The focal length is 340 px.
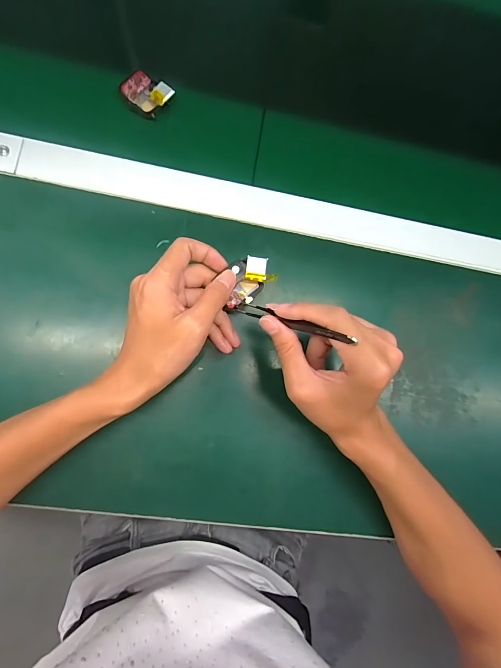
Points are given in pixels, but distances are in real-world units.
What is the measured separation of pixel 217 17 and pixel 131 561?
1.066 metres

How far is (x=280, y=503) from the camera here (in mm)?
331

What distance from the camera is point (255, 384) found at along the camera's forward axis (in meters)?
0.343

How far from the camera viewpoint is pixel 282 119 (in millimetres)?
906

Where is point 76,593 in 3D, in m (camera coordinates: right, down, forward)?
(-0.217, 0.324, 0.421)

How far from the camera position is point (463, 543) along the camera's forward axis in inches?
11.79

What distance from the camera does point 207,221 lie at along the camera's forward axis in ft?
1.144

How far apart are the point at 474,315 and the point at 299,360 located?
24.2cm

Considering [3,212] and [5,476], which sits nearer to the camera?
[5,476]

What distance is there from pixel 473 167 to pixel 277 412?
0.859 meters

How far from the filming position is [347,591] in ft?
3.326

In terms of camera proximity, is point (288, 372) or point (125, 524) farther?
point (125, 524)

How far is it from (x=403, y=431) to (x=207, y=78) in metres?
0.958

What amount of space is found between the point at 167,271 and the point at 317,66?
1.200 metres

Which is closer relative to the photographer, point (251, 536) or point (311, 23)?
point (251, 536)

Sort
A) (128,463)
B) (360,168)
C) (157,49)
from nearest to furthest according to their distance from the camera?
1. (128,463)
2. (157,49)
3. (360,168)

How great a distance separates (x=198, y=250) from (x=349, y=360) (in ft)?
0.514

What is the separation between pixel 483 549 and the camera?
304 millimetres

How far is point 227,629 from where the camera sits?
33.2cm

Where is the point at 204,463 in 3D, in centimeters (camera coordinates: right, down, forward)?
(-4.5, 12.6, 32.9)

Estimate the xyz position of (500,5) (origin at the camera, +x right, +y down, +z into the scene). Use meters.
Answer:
(0.660, -0.867, 0.891)

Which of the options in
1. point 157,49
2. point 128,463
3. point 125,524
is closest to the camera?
point 128,463

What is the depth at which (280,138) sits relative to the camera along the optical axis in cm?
87.8
